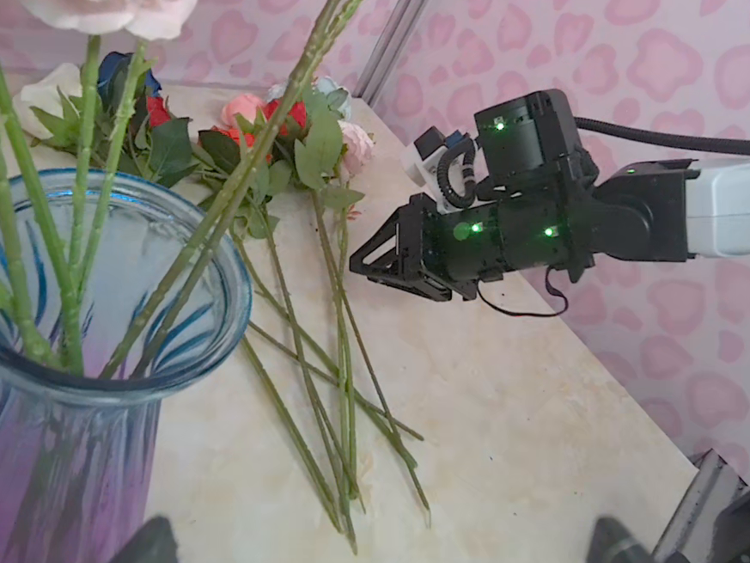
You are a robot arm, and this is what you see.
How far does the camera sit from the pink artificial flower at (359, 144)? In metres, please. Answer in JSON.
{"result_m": 0.710}
